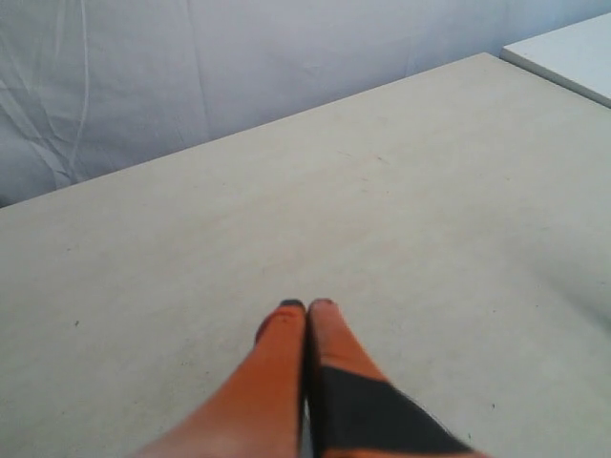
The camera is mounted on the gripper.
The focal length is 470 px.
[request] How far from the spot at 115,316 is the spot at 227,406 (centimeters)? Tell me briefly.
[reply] About 46.7cm apart.
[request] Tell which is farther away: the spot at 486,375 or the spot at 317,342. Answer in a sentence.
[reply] The spot at 486,375 is the farther one.
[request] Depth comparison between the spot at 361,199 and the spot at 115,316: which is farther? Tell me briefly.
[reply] the spot at 361,199
